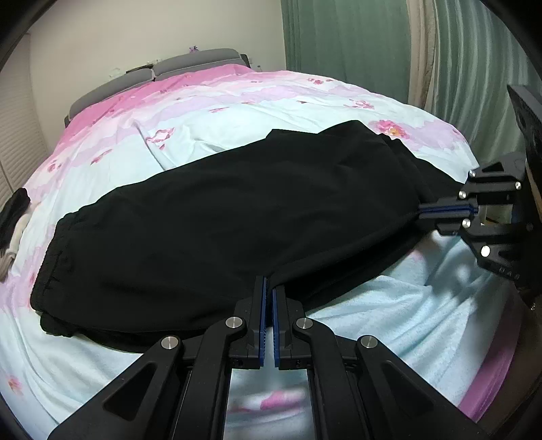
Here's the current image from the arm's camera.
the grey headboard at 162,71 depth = 1329 mm
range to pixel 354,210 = 168 mm
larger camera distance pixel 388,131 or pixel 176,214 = Pixel 388,131
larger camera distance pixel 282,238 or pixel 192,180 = Pixel 192,180
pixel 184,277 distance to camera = 137 mm
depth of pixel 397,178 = 179 mm
